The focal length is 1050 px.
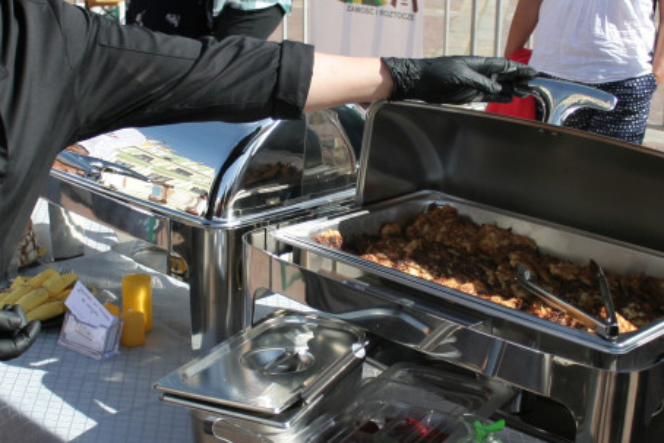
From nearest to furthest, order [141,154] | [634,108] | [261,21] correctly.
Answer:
[141,154] < [634,108] < [261,21]

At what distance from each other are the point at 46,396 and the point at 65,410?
0.24 ft

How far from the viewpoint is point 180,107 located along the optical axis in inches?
73.6

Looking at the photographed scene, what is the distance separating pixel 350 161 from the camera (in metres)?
2.47

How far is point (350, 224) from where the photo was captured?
84.6 inches

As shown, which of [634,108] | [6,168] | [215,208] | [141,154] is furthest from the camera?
[634,108]

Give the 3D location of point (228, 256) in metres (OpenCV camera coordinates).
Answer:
(-0.22, 0.07, 2.18)

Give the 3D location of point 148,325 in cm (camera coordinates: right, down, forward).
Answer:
(-44, 25, 249)

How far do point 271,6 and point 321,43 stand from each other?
0.92m

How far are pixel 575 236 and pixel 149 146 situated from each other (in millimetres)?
1121

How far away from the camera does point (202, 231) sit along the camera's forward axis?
7.12ft

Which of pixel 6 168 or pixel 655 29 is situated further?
pixel 655 29

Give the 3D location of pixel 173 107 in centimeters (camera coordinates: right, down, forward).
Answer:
(-29, -20, 187)

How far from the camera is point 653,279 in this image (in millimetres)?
1928

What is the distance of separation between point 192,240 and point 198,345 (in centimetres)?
24

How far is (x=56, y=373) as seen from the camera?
230 cm

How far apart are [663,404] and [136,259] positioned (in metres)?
1.59

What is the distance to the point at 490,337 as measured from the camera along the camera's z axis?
1677 mm

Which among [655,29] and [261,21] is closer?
[655,29]

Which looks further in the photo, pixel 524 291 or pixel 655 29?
pixel 655 29

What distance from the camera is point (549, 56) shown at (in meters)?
4.18

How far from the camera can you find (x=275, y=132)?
2.30 meters

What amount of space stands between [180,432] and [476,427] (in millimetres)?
645
